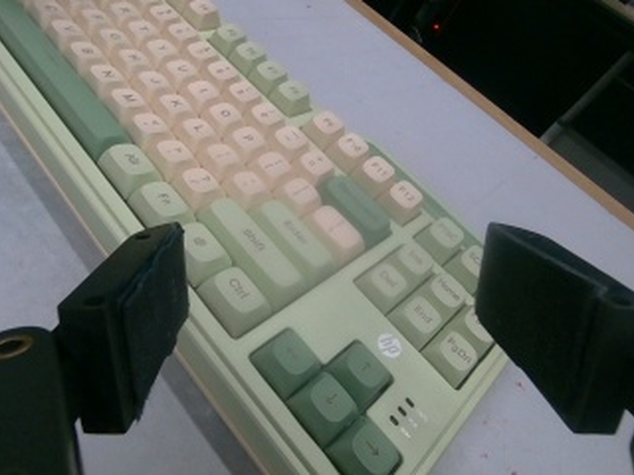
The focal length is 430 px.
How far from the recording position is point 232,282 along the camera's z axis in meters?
0.151

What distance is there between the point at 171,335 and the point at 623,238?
40.5 centimetres

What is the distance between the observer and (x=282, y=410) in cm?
13.5

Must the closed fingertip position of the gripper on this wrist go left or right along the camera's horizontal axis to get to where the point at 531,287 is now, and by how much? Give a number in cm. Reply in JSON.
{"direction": "right", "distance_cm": 3.8}

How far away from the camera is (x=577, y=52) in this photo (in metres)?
1.436

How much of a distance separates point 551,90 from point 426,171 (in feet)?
4.855

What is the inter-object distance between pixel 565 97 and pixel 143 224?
167.1 cm

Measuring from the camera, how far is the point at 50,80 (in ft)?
0.596

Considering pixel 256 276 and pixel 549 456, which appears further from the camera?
pixel 549 456

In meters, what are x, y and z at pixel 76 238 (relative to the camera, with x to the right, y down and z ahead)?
(-0.097, 0.000, 0.169)

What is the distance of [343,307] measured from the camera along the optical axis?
0.170 m

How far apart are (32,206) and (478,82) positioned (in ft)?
5.974

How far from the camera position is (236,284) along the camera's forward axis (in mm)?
152

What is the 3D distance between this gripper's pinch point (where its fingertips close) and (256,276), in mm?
54

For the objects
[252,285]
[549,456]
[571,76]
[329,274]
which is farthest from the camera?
[571,76]

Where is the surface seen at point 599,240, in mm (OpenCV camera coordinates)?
(225, 2, 351)

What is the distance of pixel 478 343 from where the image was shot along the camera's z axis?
176 mm

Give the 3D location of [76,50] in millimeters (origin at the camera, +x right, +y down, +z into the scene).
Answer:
(-114, -89, 198)

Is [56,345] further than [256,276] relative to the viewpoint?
No

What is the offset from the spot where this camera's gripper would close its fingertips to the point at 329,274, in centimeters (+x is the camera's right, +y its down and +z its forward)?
(0.1, 0.8, 6.3)

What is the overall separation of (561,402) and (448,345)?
0.094m

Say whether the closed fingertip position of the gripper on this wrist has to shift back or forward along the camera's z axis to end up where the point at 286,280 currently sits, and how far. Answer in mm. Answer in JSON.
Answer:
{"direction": "forward", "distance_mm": 47}

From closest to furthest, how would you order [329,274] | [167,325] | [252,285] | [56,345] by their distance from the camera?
1. [56,345]
2. [167,325]
3. [252,285]
4. [329,274]

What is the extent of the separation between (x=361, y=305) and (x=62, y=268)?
0.116 meters

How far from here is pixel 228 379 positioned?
0.450ft

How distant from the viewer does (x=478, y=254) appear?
20.2 centimetres
